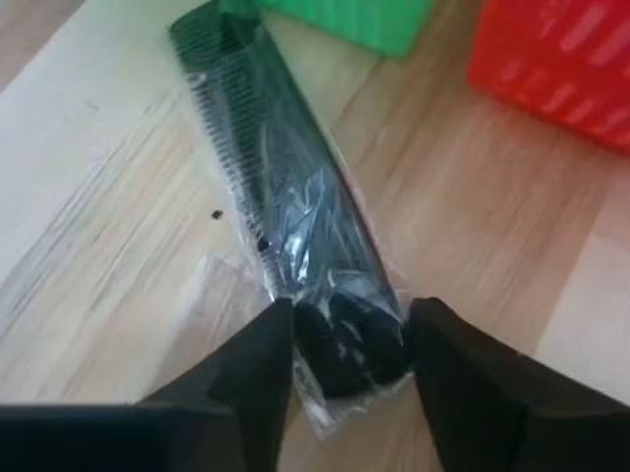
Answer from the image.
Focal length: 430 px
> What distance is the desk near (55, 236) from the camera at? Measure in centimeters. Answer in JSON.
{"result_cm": 11.1}
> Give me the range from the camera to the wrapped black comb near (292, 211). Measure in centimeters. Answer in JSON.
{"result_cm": 10.3}
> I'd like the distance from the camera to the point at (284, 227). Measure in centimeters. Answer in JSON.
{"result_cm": 10.2}
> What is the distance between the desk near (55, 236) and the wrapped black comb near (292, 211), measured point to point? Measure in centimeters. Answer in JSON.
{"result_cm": 6.3}
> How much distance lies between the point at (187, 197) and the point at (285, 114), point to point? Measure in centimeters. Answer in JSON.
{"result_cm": 3.4}
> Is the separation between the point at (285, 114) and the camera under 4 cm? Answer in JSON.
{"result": false}
